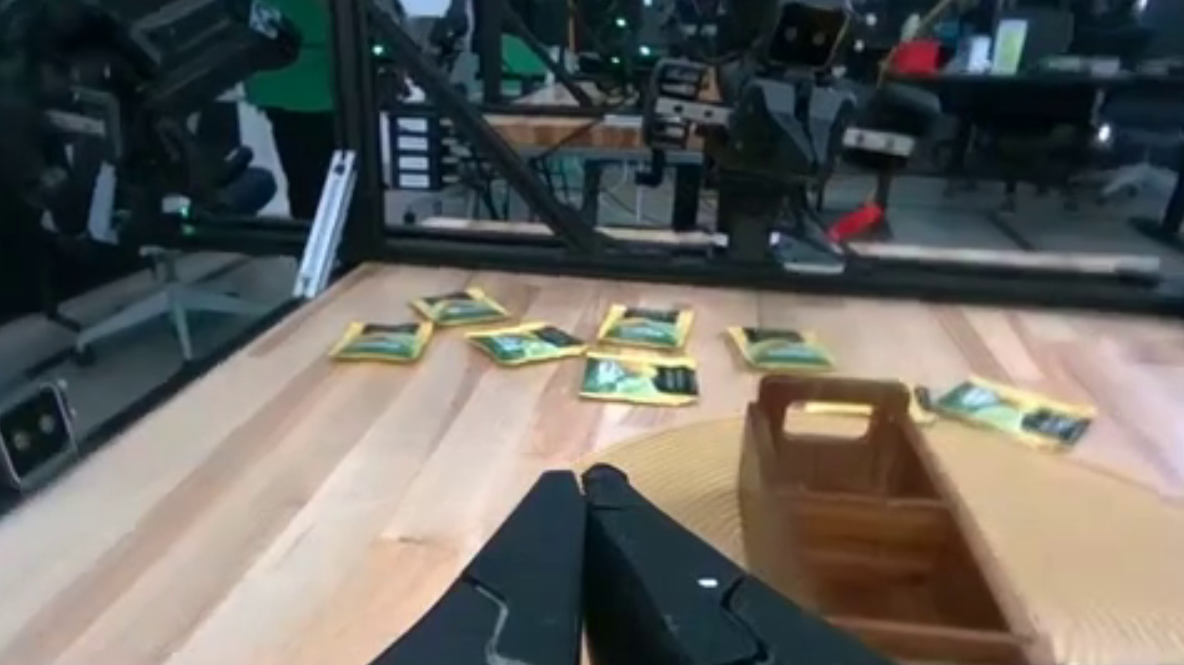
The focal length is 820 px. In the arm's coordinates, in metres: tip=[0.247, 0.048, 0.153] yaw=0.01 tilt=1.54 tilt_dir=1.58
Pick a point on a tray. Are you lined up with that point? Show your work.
Tray: pixel (858, 521)
Going straight down, the gripper lands: below the image
Error right in the image ~ 0.122 m
Error up in the image ~ 0.190 m
Image right, in the arm's axes = (cos(yaw), sin(yaw)) = (cos(0.01), sin(0.01)) = (1.000, 0.010)
Image up, in the arm's axes = (-sin(yaw), cos(yaw)) = (-0.010, 1.000)
Move = error right * image right + error up * image up = 0.122 * (1.000, 0.010) + 0.190 * (-0.010, 1.000) = (0.120, 0.191) m
Target = tip + move = (0.247, 0.048) + (0.120, 0.191) = (0.367, 0.239) m
Length of the move = sqrt(0.120**2 + 0.191**2) = 0.226 m
Lined up (within 0.02 m)? 0.226 >= 0.02, so no
